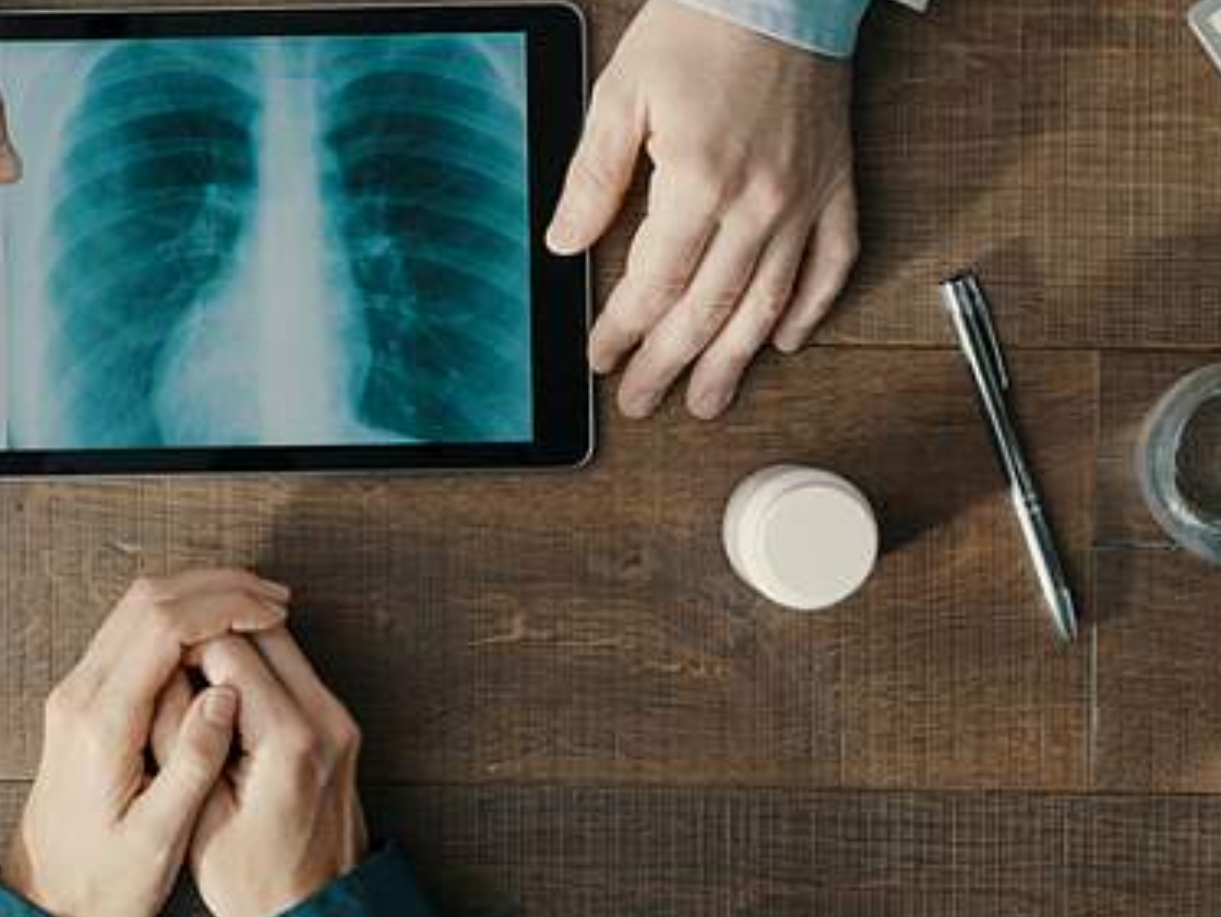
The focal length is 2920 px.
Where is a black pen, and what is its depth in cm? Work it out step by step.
Position in the image: (1009, 440)
Opposite edges: (957, 273), (1068, 640)
Span in the image = √((1068 - 957)² + (640 - 273)²) = 383 px
True span ≈ 13.9 cm
Depth = focal length × true span / span in the image = 2920 × 13.9 / 383 = 106.0 cm
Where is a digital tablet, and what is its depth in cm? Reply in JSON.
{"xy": [266, 247], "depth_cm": 105.5}
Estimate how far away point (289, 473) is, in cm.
106.7
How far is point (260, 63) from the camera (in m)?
1.056
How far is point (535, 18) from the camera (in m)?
1.058
